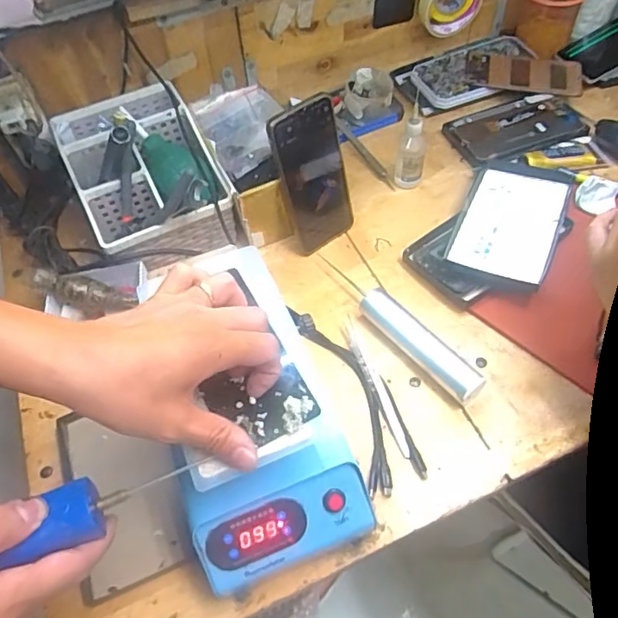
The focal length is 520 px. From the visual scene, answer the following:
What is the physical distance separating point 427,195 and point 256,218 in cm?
22.0

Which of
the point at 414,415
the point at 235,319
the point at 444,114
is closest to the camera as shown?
the point at 235,319

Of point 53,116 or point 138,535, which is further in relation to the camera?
point 53,116

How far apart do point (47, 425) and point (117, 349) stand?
268mm

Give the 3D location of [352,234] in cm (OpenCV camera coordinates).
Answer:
(5.2, -9.0, 63.2)

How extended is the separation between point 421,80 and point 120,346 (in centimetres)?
61.3

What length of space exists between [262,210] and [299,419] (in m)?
0.292

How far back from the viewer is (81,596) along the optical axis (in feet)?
1.391

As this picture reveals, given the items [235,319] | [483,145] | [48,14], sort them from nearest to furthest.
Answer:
1. [235,319]
2. [48,14]
3. [483,145]

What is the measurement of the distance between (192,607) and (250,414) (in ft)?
0.588

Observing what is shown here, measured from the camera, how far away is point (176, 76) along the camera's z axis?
0.662 metres

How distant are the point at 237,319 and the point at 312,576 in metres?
0.224

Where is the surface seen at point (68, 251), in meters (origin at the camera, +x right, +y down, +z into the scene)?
(-0.292, -0.069, 0.636)

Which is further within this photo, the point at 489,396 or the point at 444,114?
the point at 444,114

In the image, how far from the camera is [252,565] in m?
0.386

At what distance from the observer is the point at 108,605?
0.419m

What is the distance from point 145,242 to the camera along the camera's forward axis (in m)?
0.564

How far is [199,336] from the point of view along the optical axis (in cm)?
33.1

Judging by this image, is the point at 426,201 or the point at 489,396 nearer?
the point at 489,396

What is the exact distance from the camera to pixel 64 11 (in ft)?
1.889

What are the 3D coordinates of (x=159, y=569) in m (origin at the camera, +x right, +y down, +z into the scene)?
(-0.123, 0.214, 0.431)

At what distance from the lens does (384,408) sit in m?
0.501

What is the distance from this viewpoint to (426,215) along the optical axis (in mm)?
628
